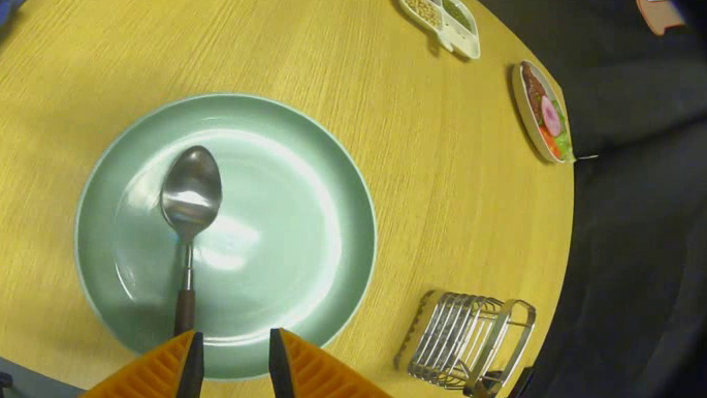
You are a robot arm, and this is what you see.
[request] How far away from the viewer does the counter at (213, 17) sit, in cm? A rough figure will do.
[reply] 23 cm.
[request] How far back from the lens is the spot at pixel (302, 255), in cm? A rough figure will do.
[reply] 24 cm.
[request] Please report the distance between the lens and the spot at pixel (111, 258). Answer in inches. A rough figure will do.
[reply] 6 in.
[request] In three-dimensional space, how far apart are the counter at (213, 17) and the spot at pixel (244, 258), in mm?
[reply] 235 mm.
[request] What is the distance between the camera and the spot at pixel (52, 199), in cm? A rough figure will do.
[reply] 15 cm.
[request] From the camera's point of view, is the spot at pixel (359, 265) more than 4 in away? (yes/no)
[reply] Yes.
